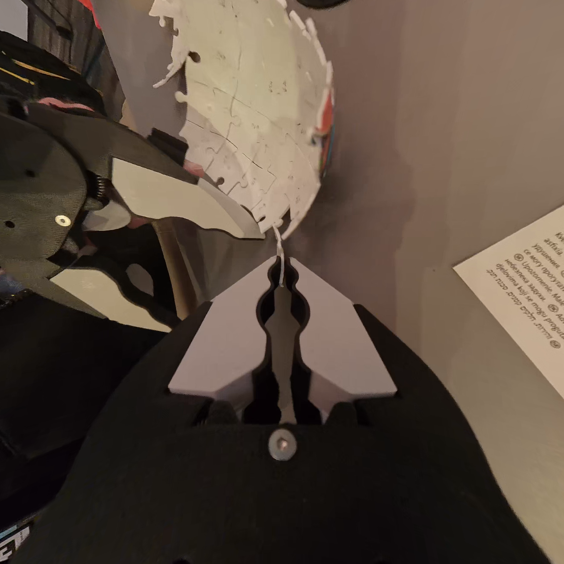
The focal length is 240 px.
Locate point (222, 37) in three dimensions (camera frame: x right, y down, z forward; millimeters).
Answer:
(-32, -132, 128)

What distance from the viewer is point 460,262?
4.11 inches

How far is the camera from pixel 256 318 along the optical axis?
3.42 inches

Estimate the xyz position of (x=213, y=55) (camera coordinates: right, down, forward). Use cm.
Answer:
(-4.0, -13.2, 13.8)

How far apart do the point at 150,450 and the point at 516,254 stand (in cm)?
13.5

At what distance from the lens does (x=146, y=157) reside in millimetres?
119

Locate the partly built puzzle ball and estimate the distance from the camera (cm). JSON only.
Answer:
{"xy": [259, 122], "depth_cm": 14.4}

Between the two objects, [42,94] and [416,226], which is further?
[42,94]

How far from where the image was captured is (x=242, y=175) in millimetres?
165

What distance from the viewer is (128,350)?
25.2cm

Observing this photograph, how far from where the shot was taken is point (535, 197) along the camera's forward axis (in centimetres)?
8.8

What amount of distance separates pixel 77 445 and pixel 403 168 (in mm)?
322

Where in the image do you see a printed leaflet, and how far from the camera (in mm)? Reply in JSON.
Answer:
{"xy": [518, 290], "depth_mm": 93}

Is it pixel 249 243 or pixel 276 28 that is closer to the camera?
pixel 276 28

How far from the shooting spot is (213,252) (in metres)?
0.214

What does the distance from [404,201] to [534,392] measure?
9.4 cm

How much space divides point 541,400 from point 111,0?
531 millimetres

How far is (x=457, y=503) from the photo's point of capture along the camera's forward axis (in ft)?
0.138
